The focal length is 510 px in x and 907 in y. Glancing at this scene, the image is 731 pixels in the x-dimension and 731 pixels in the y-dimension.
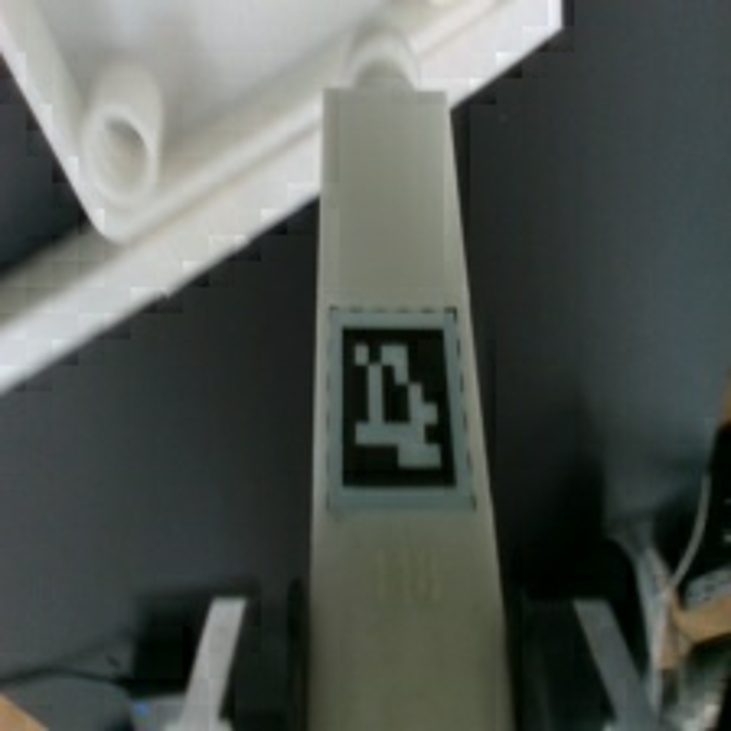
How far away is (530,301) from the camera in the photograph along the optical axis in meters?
0.381

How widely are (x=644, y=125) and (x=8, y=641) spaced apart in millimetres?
564

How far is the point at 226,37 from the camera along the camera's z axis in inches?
10.16

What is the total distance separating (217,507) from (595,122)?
32.5 cm

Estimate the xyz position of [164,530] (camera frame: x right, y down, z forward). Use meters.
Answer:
(-0.171, 0.080, 0.429)

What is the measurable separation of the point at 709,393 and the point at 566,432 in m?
0.136

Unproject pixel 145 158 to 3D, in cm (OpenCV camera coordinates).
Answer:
(-11.2, -5.7, 25.8)

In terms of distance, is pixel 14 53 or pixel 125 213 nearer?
pixel 14 53

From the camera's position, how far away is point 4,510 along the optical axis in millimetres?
387

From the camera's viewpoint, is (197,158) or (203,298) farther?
(203,298)

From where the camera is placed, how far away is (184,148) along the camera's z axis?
0.270 metres

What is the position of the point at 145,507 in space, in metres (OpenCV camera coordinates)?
(-0.180, 0.066, 0.412)

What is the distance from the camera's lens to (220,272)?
1.065 ft

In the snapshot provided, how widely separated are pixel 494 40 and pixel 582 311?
185 millimetres

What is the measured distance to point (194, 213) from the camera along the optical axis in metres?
0.268

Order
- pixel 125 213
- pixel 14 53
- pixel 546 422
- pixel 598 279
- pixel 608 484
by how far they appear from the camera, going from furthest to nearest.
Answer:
pixel 608 484 > pixel 546 422 > pixel 598 279 > pixel 125 213 > pixel 14 53

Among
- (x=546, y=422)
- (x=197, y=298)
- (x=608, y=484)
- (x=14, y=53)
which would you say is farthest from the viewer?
(x=608, y=484)

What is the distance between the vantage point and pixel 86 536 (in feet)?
1.366

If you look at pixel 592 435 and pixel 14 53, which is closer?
pixel 14 53

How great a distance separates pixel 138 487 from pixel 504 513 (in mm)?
327

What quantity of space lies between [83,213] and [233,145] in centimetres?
10.0

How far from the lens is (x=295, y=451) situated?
413 millimetres

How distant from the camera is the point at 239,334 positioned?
35.0 centimetres
